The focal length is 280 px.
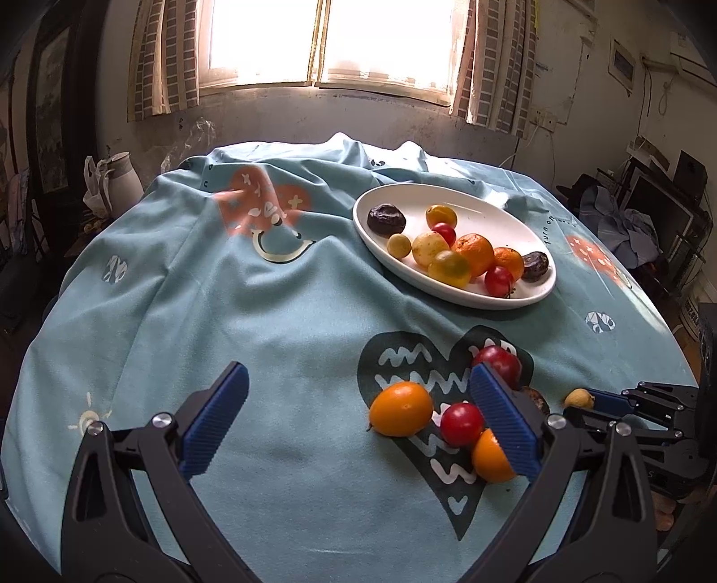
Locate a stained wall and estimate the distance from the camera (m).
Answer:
[313,117], 0.923 m

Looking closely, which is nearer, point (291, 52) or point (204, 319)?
point (204, 319)

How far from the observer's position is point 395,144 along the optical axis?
102.0 centimetres

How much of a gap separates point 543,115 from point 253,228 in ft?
4.438

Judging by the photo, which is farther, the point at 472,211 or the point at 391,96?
the point at 391,96

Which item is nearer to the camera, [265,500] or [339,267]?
[265,500]

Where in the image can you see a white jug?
(123, 179)

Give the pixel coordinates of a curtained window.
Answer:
(326,40)

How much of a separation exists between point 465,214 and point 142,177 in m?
1.352

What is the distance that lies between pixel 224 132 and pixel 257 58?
335 mm

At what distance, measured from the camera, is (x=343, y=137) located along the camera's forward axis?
0.572 m

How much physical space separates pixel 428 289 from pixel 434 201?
0.696 ft

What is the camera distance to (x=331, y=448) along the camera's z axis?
0.477ft

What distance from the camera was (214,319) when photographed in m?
0.193

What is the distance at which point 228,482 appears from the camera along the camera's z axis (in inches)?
4.60

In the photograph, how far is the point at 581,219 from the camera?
0.856 m

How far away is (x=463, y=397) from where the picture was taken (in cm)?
18.1

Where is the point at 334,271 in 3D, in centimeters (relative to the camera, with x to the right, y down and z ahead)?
(-2.3, -1.2, 25.9)

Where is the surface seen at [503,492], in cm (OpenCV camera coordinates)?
(9.5, 13.7, 12.4)

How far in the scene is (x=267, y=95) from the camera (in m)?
0.838
